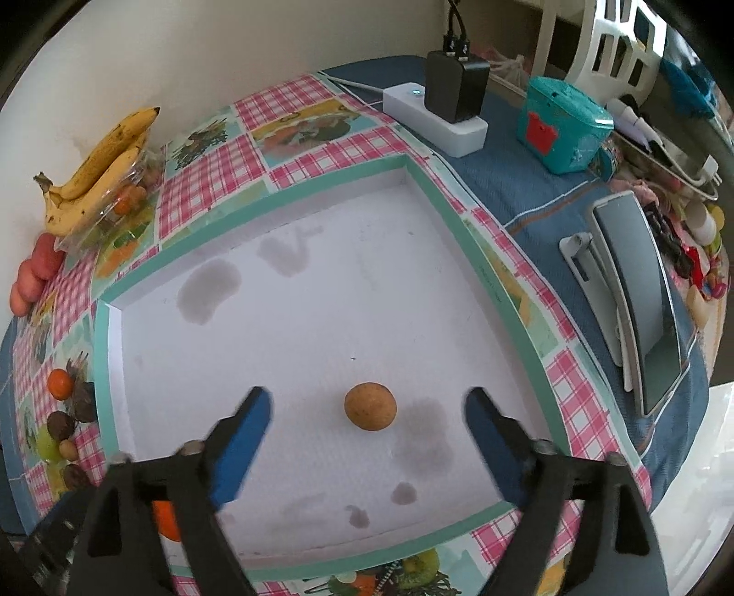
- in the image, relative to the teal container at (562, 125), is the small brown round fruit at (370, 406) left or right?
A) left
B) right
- A
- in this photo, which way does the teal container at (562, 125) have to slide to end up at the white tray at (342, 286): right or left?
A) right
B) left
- B
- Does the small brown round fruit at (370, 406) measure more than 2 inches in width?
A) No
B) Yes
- A
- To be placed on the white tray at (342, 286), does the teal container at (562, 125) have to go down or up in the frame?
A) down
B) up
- A
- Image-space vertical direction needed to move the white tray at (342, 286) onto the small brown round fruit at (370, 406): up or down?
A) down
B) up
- A
